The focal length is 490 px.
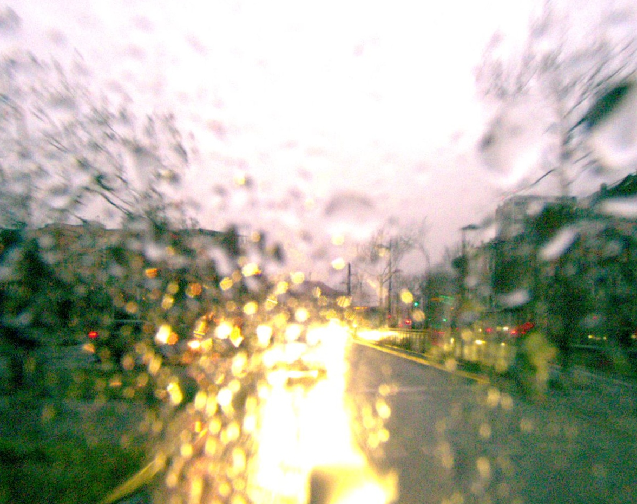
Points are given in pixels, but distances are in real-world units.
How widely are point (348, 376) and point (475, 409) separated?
6224 millimetres

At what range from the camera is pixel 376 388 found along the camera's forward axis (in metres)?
12.2

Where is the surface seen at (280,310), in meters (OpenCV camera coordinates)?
(-4.43, 6.62, 54.55)

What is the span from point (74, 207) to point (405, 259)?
26517 mm

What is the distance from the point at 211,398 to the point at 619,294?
62.7 metres

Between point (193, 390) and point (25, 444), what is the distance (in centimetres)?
463

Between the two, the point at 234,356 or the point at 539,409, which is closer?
the point at 539,409

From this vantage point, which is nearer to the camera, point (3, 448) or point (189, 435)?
point (3, 448)

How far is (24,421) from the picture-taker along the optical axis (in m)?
7.80

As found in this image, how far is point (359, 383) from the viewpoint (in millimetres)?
13013

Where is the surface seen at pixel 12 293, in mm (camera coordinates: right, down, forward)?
(-17986, 2450, 28112)

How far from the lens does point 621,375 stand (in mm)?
15180

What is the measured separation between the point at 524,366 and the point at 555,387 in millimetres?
806

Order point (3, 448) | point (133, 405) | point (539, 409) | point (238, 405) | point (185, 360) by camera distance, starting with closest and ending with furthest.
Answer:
point (3, 448), point (539, 409), point (133, 405), point (238, 405), point (185, 360)

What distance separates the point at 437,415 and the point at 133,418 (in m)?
5.36

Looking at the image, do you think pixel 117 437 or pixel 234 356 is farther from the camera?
pixel 234 356

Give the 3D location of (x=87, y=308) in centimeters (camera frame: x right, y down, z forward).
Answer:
(-2063, 506, 4279)

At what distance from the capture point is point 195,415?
28.7ft

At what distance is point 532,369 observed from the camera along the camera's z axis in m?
10.9

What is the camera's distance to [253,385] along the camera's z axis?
13.1 metres

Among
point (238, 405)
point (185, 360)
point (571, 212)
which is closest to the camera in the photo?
point (238, 405)

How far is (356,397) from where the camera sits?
10797 millimetres

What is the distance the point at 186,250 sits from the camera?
76.0 feet
